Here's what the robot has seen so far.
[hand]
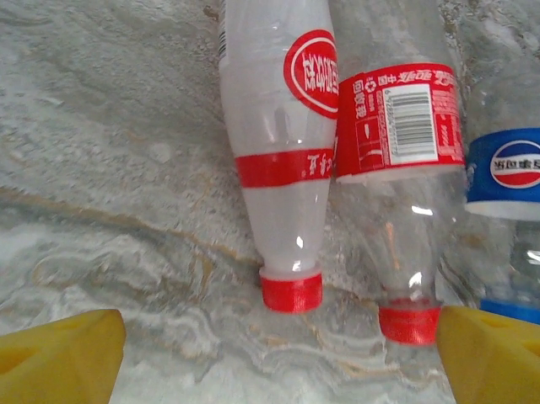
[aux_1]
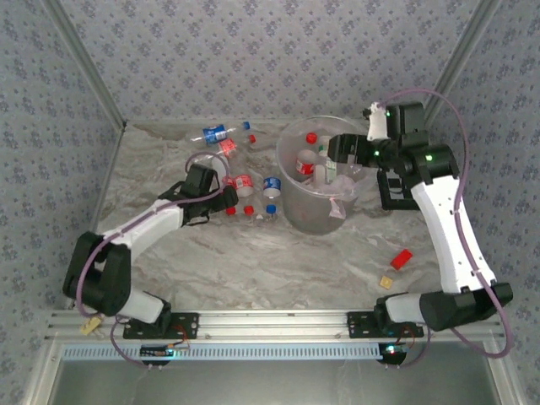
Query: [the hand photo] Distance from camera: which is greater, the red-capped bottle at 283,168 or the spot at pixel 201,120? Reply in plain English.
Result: The farther one is the spot at pixel 201,120.
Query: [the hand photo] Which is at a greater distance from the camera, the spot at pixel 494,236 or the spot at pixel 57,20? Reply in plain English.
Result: That's the spot at pixel 494,236.
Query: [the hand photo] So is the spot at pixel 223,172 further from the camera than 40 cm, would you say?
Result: no
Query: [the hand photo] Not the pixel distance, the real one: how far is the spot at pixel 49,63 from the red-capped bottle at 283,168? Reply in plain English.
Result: They're about 12.2 cm apart.
